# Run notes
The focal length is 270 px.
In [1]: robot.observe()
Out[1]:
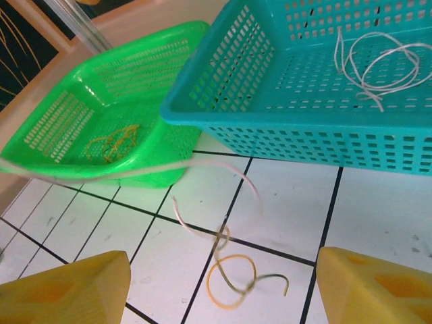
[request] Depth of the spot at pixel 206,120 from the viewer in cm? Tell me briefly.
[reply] Approximately 22 cm.
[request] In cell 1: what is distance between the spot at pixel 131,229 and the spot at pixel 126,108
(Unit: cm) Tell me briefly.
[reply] About 28 cm.
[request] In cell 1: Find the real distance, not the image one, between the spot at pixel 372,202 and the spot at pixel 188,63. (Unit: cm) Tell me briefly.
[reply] ~23 cm
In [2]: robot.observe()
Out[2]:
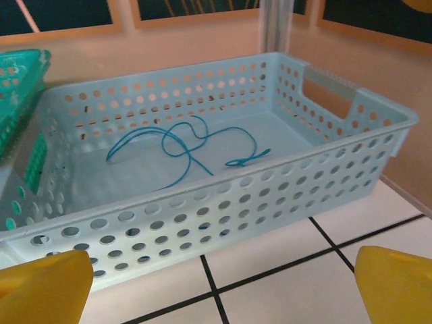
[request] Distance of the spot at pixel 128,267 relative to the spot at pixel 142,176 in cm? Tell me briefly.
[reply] Somewhere around 12 cm.
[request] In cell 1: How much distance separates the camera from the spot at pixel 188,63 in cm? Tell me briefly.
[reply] 29 cm, roughly.
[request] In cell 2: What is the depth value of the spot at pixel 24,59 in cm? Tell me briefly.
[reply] I'd say 32 cm.
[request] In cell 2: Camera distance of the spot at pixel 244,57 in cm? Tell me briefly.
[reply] Roughly 33 cm from the viewpoint.
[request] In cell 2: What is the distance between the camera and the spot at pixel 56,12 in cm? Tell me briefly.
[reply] It's roughly 38 cm from the lens.
